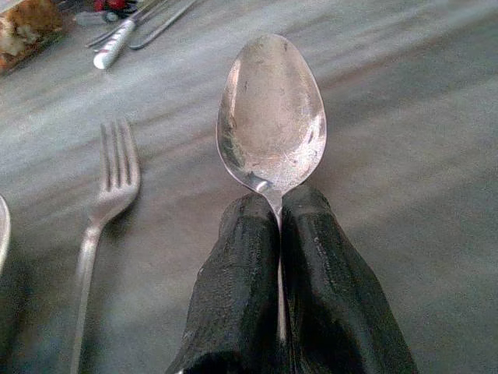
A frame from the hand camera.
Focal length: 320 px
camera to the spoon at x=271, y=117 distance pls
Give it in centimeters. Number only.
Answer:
11.6
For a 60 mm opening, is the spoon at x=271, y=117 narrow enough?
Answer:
Yes
